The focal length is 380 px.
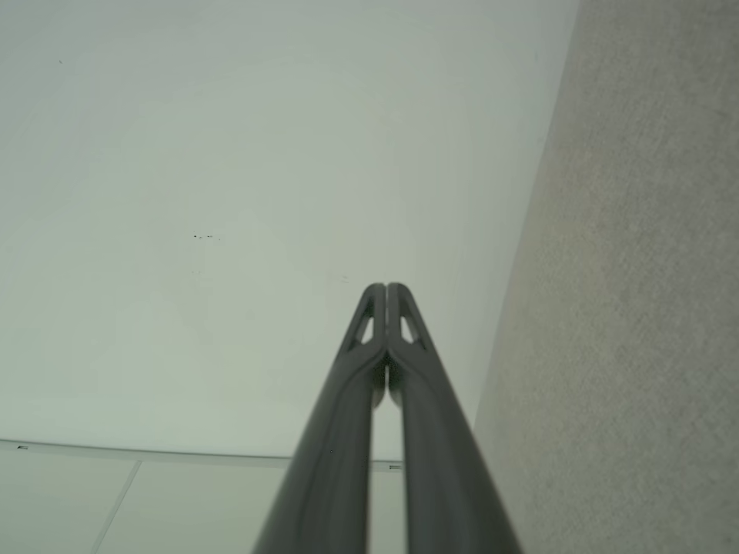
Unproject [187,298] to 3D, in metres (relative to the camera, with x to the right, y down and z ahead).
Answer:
(-0.338, 0.039, 0.705)

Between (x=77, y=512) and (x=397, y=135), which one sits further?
(x=77, y=512)

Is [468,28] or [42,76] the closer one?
[468,28]

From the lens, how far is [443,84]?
0.50 m

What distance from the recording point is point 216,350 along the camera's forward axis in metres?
0.76

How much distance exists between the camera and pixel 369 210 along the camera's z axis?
0.62 meters

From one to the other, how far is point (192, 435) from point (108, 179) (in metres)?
0.62

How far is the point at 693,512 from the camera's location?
146 millimetres

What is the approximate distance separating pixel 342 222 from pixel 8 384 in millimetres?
891

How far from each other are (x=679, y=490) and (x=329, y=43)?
551 millimetres

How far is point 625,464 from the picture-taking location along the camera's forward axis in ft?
0.61

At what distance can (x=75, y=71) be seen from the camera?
0.51 meters

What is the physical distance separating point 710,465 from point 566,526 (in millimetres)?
142

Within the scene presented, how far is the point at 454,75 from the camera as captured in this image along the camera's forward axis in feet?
1.63

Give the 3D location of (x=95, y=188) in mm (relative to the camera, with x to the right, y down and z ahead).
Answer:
(-450, -145, 618)

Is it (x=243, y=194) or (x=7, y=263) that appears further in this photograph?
(x=7, y=263)

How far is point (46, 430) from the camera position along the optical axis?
0.94 m

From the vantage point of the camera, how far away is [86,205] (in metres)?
0.63

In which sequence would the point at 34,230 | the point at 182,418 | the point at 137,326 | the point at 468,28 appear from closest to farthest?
the point at 468,28
the point at 34,230
the point at 137,326
the point at 182,418

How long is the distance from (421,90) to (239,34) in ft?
0.82

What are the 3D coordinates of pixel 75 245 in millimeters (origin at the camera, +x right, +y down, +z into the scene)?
(-515, -56, 659)

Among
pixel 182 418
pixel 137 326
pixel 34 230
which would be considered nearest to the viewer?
pixel 34 230

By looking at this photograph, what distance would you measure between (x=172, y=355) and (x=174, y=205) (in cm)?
32.5
